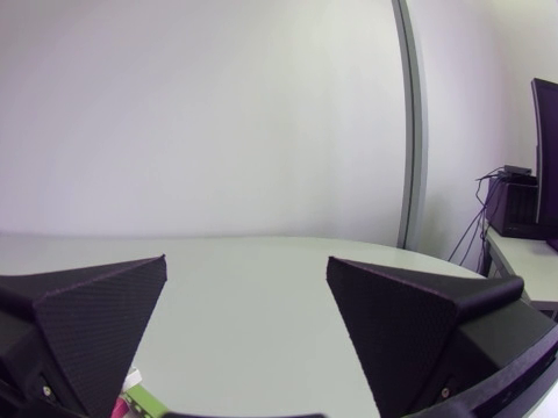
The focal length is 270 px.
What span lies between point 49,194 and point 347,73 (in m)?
1.074

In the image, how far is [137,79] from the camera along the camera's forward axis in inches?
24.65

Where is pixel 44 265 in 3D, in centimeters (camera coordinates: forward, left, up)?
(45.1, 56.8, -15.2)

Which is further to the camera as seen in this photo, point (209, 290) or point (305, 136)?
point (305, 136)

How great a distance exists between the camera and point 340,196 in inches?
34.48

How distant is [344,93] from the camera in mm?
800

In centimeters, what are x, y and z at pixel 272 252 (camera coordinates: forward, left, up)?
(67.6, 1.5, -11.2)

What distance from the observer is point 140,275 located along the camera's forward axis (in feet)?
0.262

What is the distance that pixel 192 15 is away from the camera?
0.619m

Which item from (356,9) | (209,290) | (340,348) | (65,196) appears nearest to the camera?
(340,348)

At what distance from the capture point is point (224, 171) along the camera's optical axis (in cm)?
76.0

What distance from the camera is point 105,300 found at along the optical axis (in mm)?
60

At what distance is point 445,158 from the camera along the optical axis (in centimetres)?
97.8

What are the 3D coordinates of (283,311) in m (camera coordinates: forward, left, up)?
(0.413, -0.009, -0.169)

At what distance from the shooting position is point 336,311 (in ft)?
1.349

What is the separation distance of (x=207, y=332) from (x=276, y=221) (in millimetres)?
518

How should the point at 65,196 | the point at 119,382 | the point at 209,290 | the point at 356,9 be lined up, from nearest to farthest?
the point at 119,382 < the point at 209,290 < the point at 65,196 < the point at 356,9

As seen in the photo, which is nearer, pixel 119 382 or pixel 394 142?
pixel 119 382

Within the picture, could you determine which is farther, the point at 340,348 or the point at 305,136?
the point at 305,136

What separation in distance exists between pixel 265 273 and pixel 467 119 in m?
1.178

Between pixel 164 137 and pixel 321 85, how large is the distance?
1.679 feet

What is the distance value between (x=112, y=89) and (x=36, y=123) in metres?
0.308

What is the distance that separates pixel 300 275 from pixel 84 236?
0.685 metres
